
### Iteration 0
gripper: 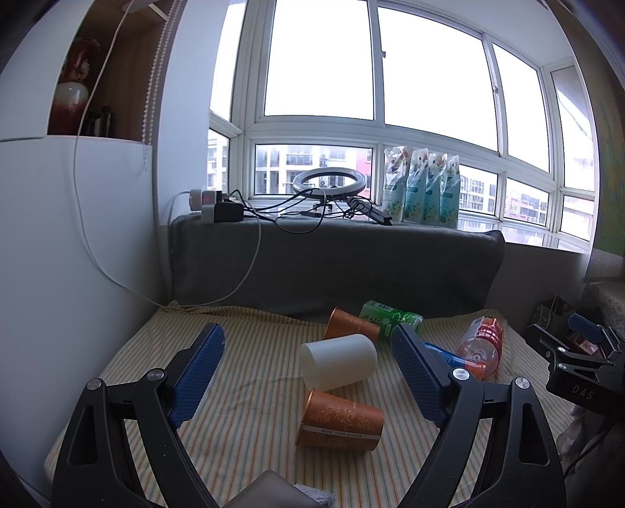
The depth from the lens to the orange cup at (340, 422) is 0.198 m.
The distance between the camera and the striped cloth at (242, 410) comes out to 0.264 m.

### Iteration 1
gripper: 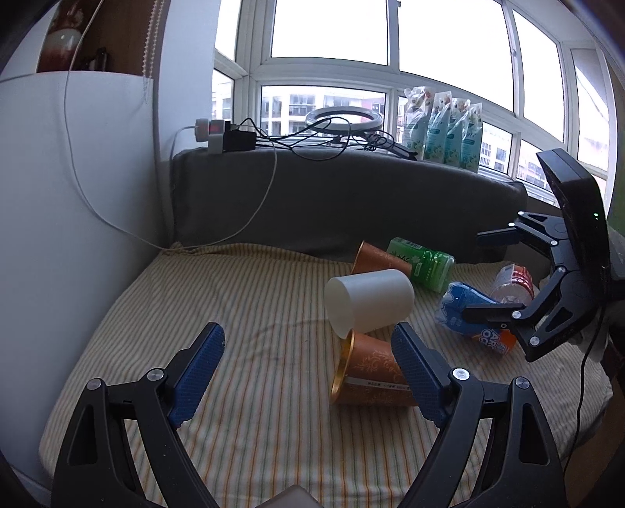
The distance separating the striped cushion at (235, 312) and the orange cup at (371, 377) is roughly 0.207 m.
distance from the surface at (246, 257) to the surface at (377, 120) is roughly 0.571 m
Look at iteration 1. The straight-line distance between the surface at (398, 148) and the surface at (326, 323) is 0.401 m.
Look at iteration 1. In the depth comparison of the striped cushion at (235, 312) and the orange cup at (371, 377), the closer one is the orange cup.

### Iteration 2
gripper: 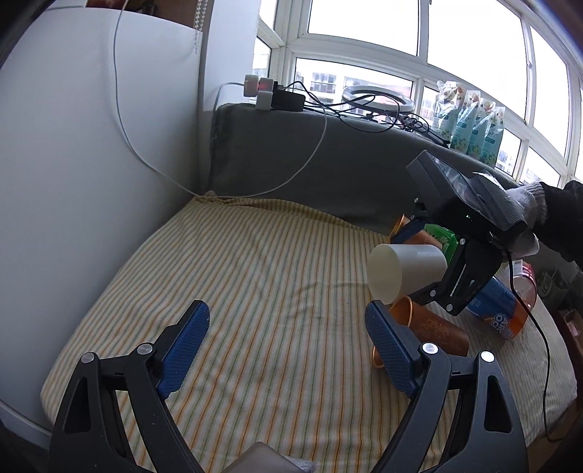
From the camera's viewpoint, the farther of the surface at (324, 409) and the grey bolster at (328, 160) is the grey bolster at (328, 160).

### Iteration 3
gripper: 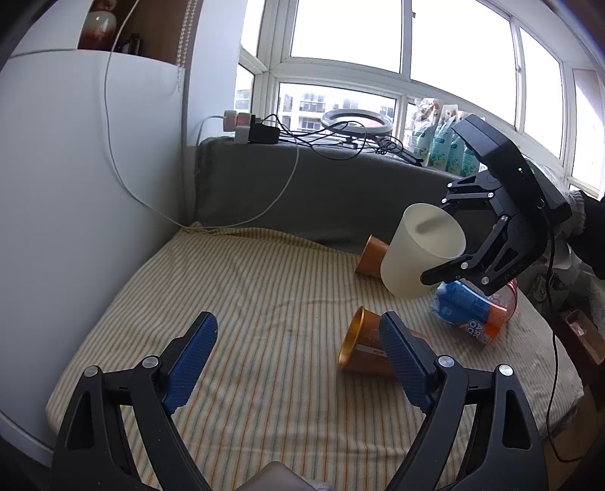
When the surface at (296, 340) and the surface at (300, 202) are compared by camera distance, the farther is the surface at (300, 202).
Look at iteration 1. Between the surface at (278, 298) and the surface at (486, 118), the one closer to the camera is the surface at (278, 298).
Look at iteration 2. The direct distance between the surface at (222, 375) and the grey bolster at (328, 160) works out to 0.386 m.

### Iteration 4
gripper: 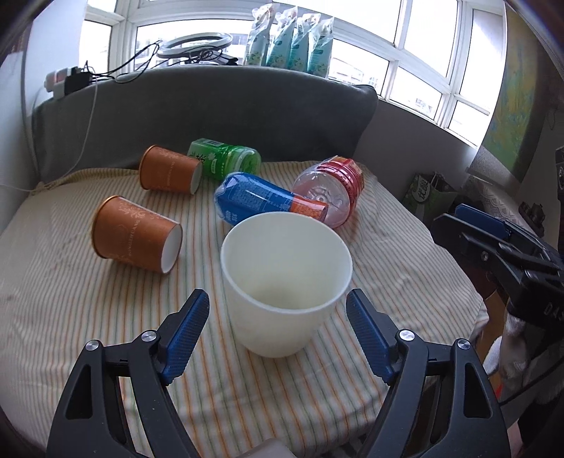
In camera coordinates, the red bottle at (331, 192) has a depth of 0.249 m.
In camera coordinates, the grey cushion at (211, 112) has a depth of 0.362 m.

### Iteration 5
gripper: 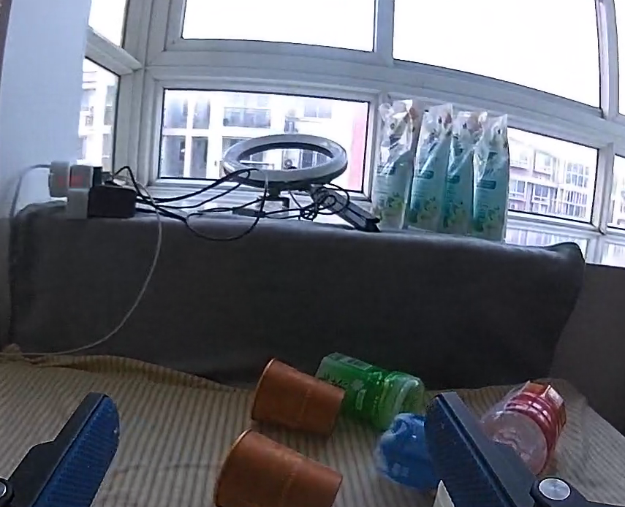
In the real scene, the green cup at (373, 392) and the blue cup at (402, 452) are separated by 0.107 m, point to point.
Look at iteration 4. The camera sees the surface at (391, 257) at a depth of 0.267 m.
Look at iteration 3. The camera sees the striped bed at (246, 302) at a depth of 0.318 m.
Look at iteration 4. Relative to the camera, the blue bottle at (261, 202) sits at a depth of 0.224 m.
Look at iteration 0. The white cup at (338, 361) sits 0.287 m from the camera.
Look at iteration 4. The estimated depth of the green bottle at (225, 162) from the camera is 0.298 m.
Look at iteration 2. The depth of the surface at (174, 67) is 0.281 m.
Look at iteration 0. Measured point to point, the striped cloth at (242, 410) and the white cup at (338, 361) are 0.144 m apart.
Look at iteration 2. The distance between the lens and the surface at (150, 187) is 0.340 m.
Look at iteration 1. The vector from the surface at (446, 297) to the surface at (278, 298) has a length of 0.236 m.
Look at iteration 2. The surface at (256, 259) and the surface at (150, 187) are 0.238 m apart.
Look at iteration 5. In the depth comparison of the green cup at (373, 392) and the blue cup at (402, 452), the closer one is the blue cup.
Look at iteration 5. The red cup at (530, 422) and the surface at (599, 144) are 1.448 m apart.
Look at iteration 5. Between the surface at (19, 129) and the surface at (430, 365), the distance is 0.722 m.
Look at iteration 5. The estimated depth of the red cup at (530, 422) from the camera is 0.352 m.
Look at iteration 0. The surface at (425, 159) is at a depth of 0.604 m.
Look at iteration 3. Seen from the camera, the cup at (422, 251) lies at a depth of 0.189 m.
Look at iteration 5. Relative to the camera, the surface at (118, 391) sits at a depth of 0.477 m.
